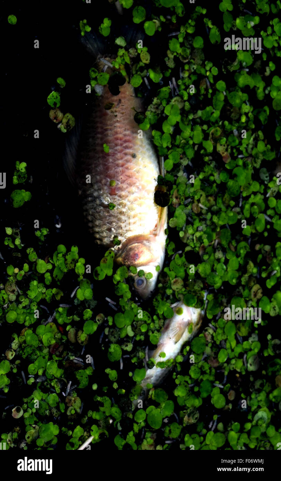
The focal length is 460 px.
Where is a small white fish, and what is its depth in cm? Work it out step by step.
Location: (173, 340)
Edge pixels: (143, 396), (206, 293)
Span in the image = sqrt((206 - 143)^2 + (396 - 293)^2) = 121 px
Actual span ≈ 4.8 cm
Distance from the camera = focal length * actual span / span in the image = 460 * 4.8 / 121 = 18.2 cm
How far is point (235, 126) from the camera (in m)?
0.193
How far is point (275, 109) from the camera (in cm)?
19.9
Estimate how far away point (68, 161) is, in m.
0.179
